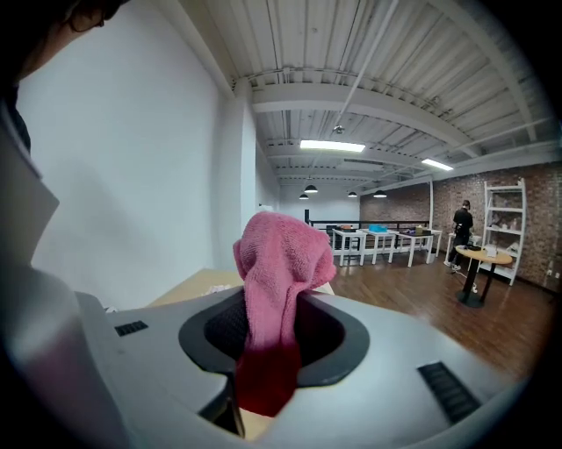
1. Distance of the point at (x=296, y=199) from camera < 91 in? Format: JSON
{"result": false}
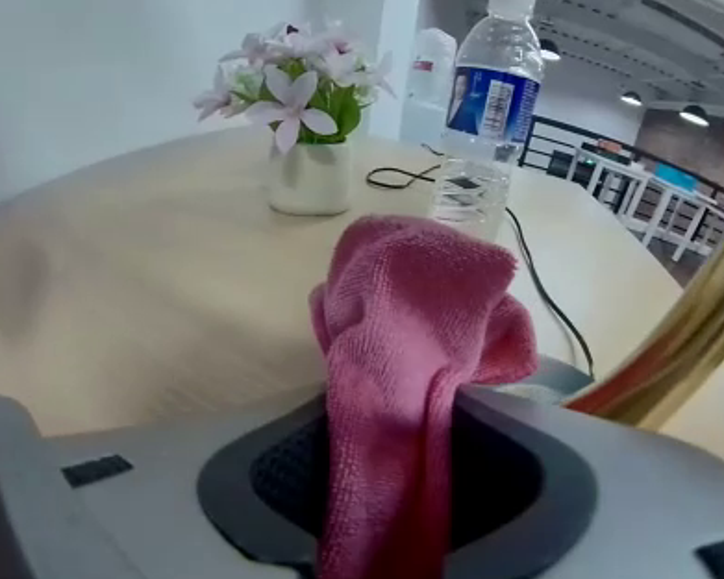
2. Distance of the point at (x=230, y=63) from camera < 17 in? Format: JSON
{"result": true}
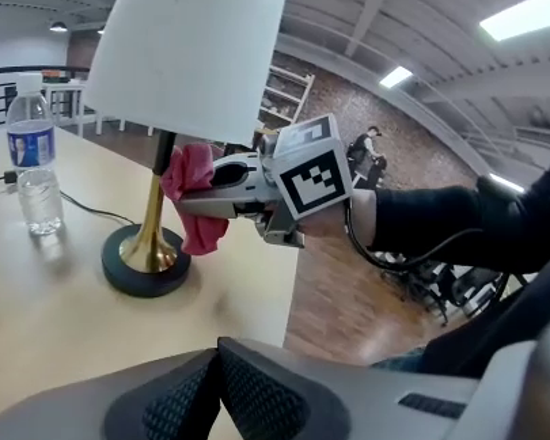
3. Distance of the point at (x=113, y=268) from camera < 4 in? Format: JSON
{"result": false}
